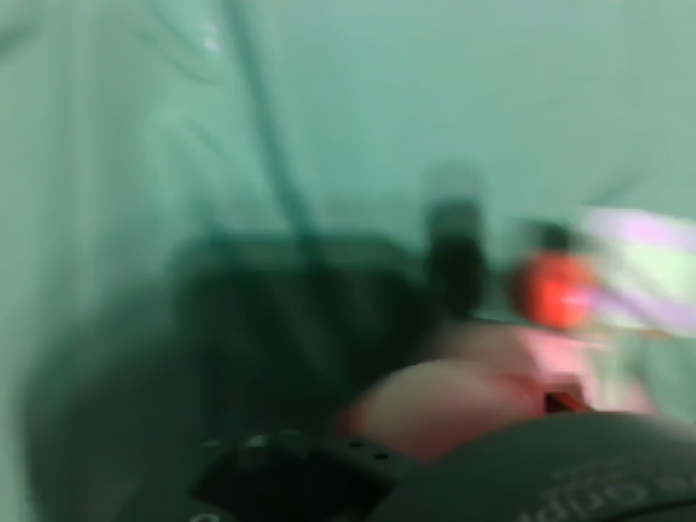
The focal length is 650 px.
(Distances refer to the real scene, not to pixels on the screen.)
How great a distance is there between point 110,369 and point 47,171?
8.7 cm

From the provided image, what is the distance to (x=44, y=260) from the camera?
26.6 cm

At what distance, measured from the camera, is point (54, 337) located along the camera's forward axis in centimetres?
27.3

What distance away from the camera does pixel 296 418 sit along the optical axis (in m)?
0.300

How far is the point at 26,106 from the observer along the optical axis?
0.255 meters

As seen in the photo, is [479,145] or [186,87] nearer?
[186,87]

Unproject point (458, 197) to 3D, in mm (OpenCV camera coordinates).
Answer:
(50, -28, 298)

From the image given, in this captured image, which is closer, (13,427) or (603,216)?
(13,427)

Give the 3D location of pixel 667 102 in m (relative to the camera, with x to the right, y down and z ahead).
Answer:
(0.147, -0.073, 0.310)

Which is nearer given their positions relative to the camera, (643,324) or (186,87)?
(186,87)

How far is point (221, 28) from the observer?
0.866 ft

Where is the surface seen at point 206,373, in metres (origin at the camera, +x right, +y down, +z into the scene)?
(-0.063, 0.050, 0.288)

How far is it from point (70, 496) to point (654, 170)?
0.305m

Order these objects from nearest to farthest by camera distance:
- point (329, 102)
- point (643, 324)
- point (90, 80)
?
point (90, 80) < point (329, 102) < point (643, 324)

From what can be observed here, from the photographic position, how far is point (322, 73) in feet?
0.905

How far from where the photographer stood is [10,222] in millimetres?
261

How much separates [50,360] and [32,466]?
0.049 metres

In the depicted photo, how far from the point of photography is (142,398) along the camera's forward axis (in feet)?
0.934

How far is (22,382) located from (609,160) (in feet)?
0.914

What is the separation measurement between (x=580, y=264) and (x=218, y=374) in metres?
0.176

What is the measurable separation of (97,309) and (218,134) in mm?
90

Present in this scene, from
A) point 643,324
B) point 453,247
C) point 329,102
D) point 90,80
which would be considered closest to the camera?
point 90,80

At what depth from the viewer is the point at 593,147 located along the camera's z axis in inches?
12.07
